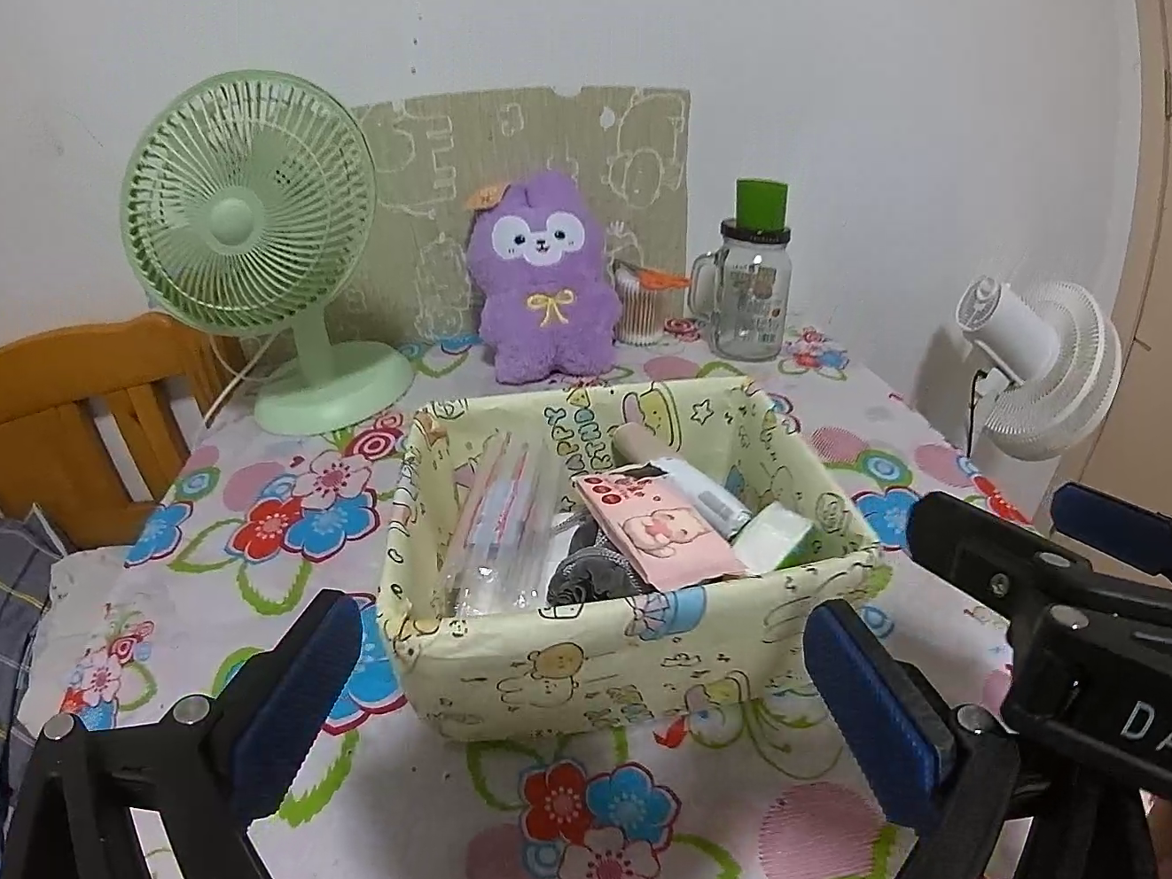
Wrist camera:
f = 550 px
Would the pink wipes pack take up less of the picture if it were relocated to the white fan's position? yes
A sideways reach starts at the purple plush and ends at the white fan. Which image direction is that, right or left? right
If the two objects switched spots, which would shift right in the camera's view, the purple plush or the white fan? the purple plush
Picture a shutter sliding down over the image from the top. Which gets covered first: the pink wipes pack or the purple plush? the purple plush
After exchanging the positions of the white fan and the pink wipes pack, would the camera see the pink wipes pack as the nearer of the two? no
